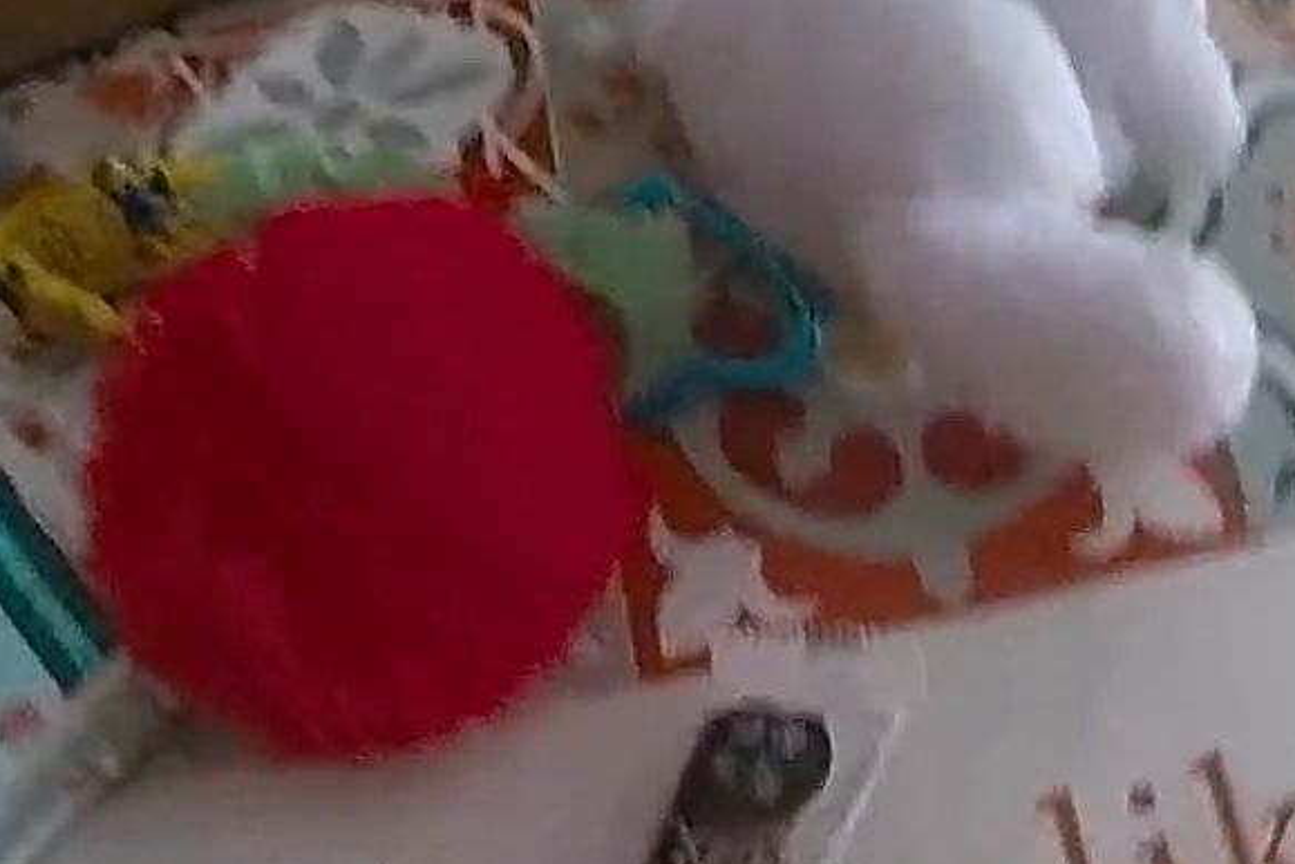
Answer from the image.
Q1. If someone pokes the right side of the red pompom at (363, 477) from the camera's perspective, does it slide farther or closer with respect to the white plush toy at (967, 153)?
A1. Farther.

Q2. Is the claim 'the white plush toy at (967, 153) is not on the right side of the photo' correct?
A2. No.

Q3. Which direction, right or left, would you tug the red pompom at (363, 477) to get it nearer the middle of the image?
A3. Right.

